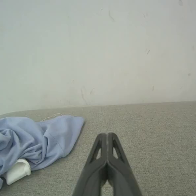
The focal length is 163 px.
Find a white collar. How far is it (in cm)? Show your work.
Position in the image: (17, 171)
Edge pixels: (4, 177), (29, 164)
Size in the image = sqrt((29 - 4)**2 + (177 - 164)**2) = 28 px
Real size ~ 4.4 cm
Distance = focal length * real size / size in the image = 163 * 4.4 / 28 = 25.6 cm
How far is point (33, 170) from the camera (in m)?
0.28
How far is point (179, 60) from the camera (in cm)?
55.1
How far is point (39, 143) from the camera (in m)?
0.29
